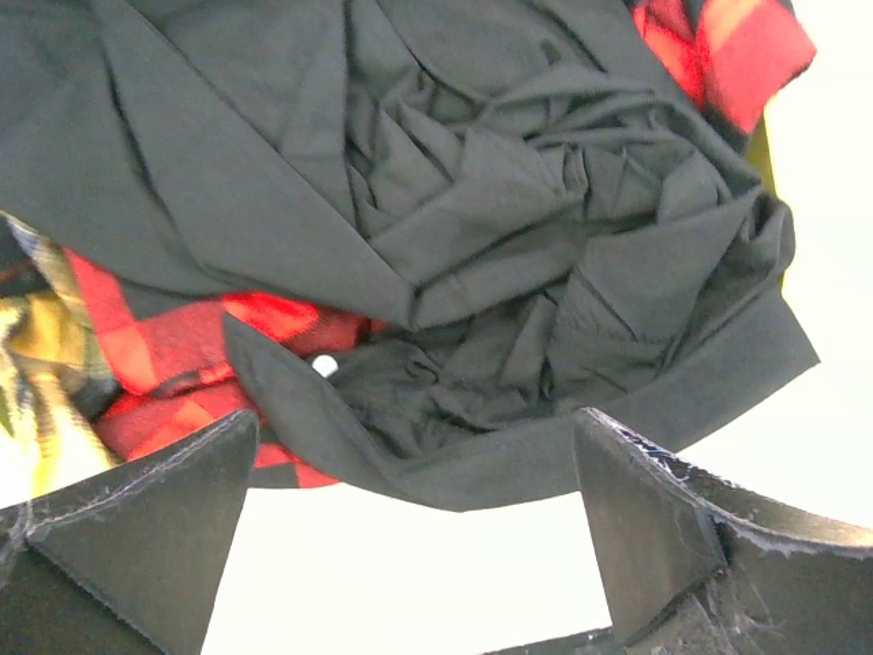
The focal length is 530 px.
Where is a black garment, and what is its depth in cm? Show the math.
Location: (450, 232)
Edges: (83, 255), (793, 255)
Apparent size = 793 − 83 = 710 px
Actual size ≈ 29.9 cm
Depth = focal length × actual size / apparent size = 530 × 29.9 / 710 = 22.3 cm
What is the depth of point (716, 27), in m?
0.194
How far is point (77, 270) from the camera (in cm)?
23.0
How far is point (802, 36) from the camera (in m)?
0.183
